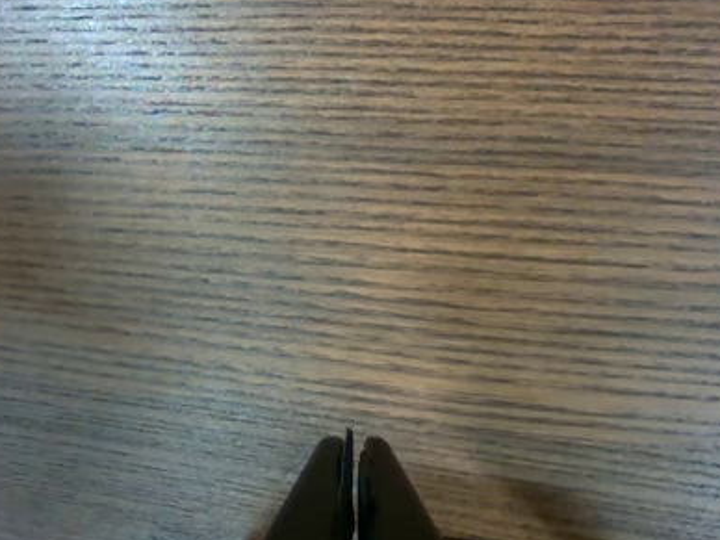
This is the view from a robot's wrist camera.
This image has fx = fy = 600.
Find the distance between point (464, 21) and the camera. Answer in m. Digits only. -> 0.098
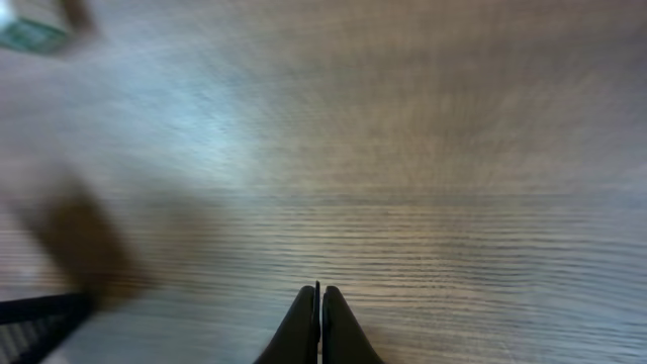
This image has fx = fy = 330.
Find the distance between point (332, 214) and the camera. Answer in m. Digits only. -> 0.161
